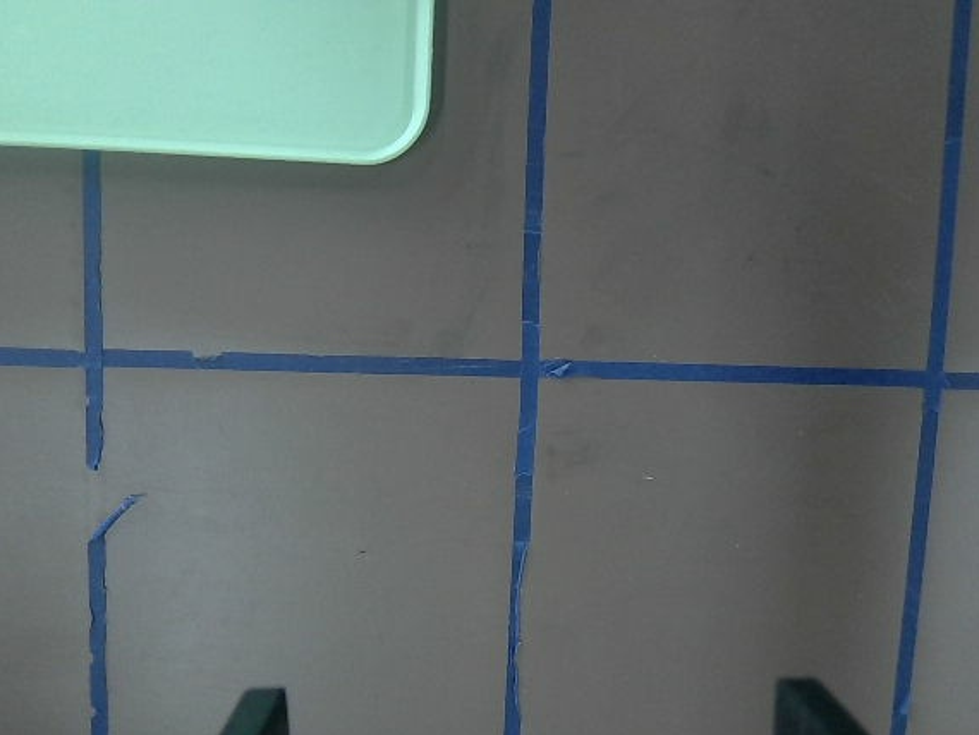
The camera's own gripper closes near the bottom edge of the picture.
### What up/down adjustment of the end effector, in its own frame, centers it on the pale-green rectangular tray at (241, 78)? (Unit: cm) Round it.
21 centimetres up

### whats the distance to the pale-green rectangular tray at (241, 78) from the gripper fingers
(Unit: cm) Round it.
38 centimetres

